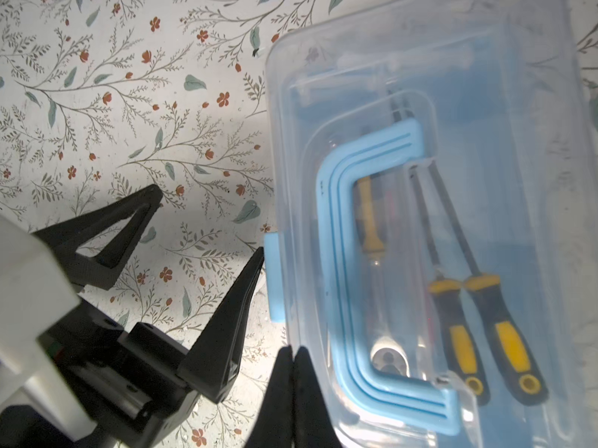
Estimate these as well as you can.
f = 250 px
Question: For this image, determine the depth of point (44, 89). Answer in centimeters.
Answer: about 35 cm

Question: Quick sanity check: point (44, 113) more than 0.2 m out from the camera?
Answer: yes

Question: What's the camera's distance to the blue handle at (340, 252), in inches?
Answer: about 5 in

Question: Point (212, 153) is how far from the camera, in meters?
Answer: about 0.28 m

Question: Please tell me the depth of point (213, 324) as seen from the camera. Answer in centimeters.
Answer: about 13 cm

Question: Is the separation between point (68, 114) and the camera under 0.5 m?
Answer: yes

